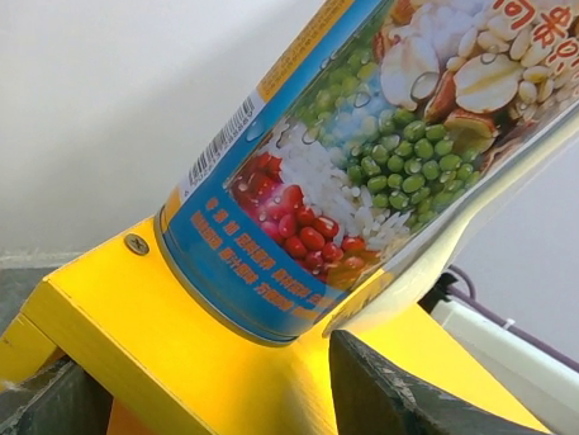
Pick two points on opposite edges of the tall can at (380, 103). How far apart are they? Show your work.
True span ≈ 5.4 cm
Endpoints: (310, 22), (463, 198)
Span in pixels = √((463 − 310)² + (198 − 22)²) = 233 px
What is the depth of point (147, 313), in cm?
11.9
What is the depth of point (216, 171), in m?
0.126
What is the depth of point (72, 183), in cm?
56.7
